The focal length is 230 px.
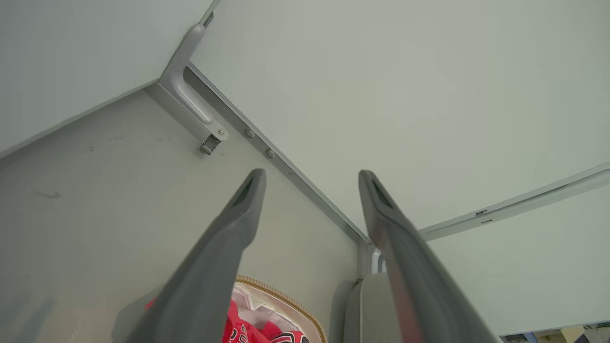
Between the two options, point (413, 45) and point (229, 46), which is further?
point (229, 46)

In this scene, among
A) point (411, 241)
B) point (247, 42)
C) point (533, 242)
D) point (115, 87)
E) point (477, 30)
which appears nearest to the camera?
point (411, 241)

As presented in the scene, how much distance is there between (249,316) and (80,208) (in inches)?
14.12

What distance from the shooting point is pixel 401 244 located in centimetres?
7.1

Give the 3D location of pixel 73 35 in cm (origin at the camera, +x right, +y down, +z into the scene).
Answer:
(-25.6, -14.0, 23.7)

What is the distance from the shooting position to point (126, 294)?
0.377 metres

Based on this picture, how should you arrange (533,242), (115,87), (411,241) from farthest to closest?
(533,242) > (115,87) > (411,241)

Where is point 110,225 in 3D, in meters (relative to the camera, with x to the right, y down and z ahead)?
(-0.354, 0.113, 0.404)

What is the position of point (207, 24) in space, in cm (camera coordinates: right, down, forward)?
(-24.2, -33.7, 55.4)

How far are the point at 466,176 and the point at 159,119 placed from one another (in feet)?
2.832

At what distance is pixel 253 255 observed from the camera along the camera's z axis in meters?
0.597

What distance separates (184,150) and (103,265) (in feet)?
0.975

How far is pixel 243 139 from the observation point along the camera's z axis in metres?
0.766

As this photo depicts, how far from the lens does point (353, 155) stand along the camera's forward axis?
709 mm

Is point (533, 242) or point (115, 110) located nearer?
point (115, 110)

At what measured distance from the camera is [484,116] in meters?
0.565

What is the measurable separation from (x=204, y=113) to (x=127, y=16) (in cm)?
30.1

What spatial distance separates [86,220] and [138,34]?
1.062ft

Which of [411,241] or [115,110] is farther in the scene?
[115,110]

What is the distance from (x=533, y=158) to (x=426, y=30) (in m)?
0.467

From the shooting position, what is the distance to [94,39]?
0.269 metres

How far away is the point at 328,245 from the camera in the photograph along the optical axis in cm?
84.5

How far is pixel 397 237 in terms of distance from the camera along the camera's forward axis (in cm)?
7.3
